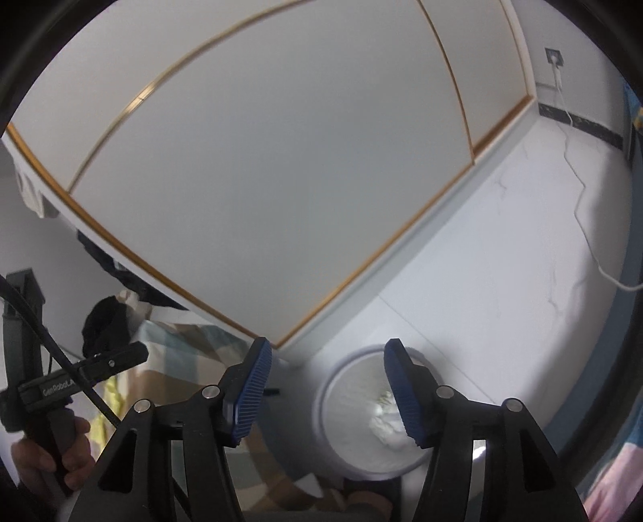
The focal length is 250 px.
### which of the spot at pixel (263, 302) and the spot at pixel (254, 237) does the camera see from farther away
The spot at pixel (263, 302).

### If I drew a straight line from the spot at pixel (263, 302) to the spot at pixel (208, 241), how long would it be?
17.5 cm.

### 30 cm — is the spot at pixel (334, 298) closer than that to the camera?
No.

### please estimate depth for the spot at pixel (208, 241)
36.3 cm.

### How far into the scene is the spot at pixel (482, 412), counting from the camera?
6.3 cm.

